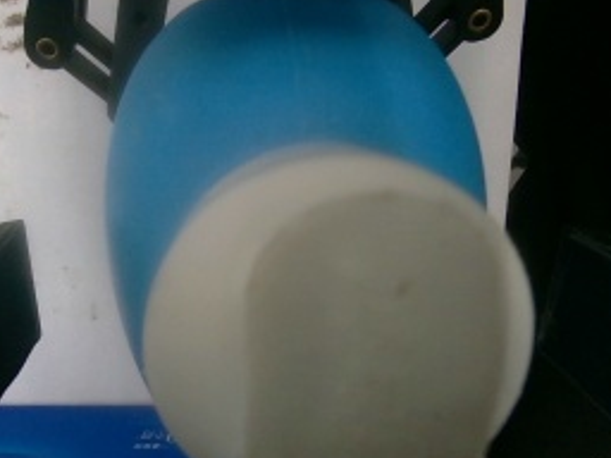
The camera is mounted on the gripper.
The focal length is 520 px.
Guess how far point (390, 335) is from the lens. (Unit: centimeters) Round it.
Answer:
7 centimeters.
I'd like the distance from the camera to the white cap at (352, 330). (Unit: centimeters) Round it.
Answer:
7 centimeters.
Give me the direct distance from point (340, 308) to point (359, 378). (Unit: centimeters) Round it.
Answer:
1 centimeter.
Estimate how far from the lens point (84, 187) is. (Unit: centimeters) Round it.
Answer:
26 centimeters.
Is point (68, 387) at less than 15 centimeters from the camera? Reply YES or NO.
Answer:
NO.
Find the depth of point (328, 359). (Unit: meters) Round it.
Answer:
0.07 meters.
